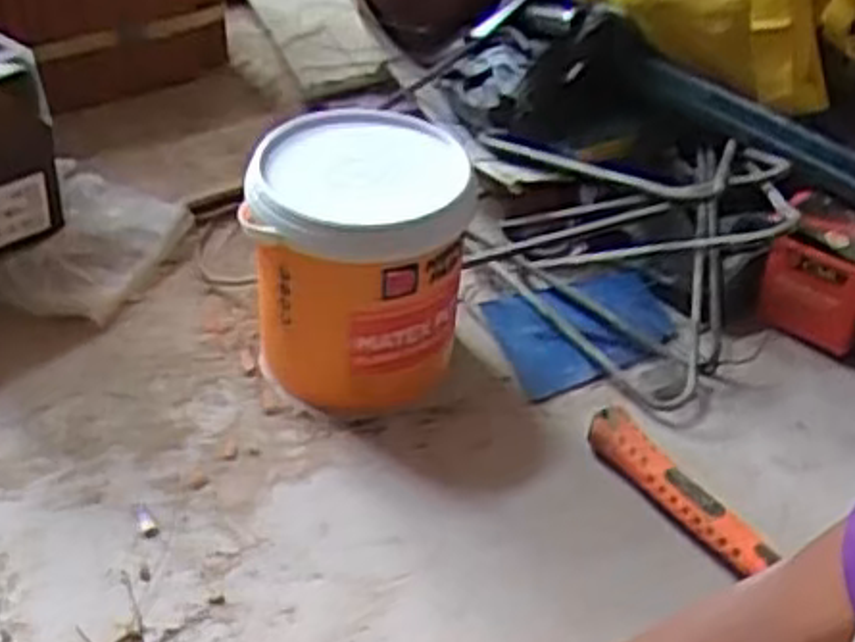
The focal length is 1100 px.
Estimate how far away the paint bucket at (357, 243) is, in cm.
80.8
